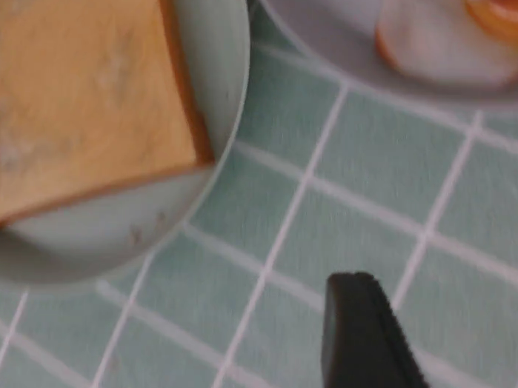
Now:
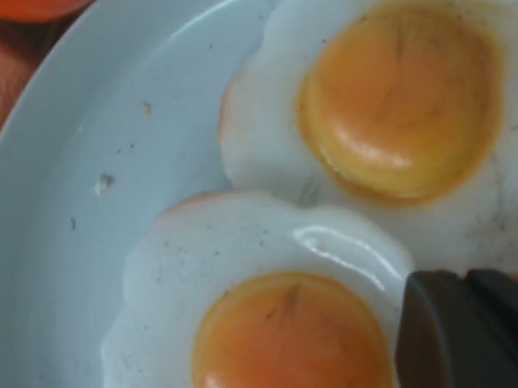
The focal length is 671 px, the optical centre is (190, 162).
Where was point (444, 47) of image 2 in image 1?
out of view
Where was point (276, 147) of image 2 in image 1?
out of view
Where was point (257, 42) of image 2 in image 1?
out of view
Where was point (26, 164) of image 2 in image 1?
out of view
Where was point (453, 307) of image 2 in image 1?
on the gripper
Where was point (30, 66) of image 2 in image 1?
out of view
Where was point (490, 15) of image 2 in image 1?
out of view
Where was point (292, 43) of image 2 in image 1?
out of view
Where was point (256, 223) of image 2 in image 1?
out of view
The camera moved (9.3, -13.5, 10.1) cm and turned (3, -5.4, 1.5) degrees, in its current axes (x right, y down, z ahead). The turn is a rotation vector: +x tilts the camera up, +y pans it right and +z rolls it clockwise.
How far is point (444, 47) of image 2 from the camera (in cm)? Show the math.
Match in image 1: out of view, so can't triangulate
Depth by eye ≈ 12.6 cm
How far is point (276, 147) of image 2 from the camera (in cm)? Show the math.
Match in image 1: out of view, so can't triangulate
Depth by eye ≈ 14.4 cm
